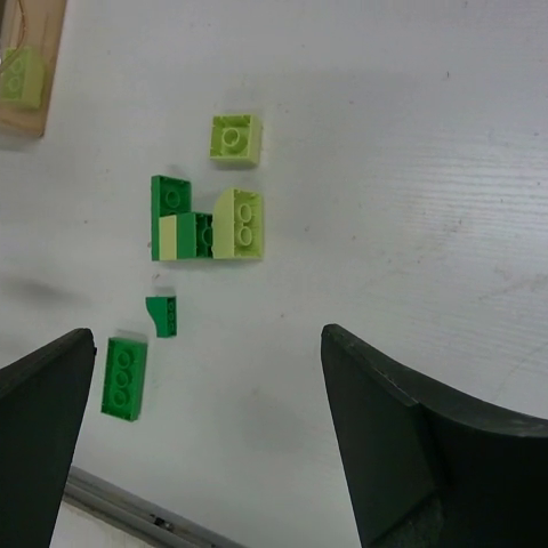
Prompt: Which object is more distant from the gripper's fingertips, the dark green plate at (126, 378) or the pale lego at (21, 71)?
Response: pale lego

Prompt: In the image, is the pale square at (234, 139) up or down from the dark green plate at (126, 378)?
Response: up

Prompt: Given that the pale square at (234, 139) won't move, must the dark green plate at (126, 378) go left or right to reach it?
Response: right

